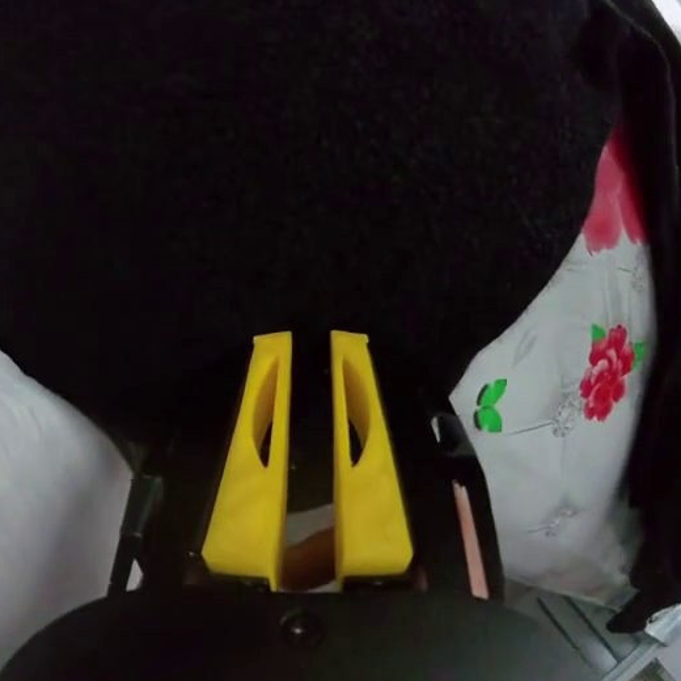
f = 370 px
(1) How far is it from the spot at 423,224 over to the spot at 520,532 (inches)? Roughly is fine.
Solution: Roughly 11 in in a straight line.
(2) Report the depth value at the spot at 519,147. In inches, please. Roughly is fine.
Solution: About 7 in from the camera.
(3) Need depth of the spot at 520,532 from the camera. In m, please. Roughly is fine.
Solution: It's 0.28 m away.
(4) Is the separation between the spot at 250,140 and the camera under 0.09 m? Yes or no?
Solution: No.
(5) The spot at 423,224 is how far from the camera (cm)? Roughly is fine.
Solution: Maybe 18 cm.
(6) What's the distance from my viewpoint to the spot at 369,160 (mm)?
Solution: The depth is 164 mm.
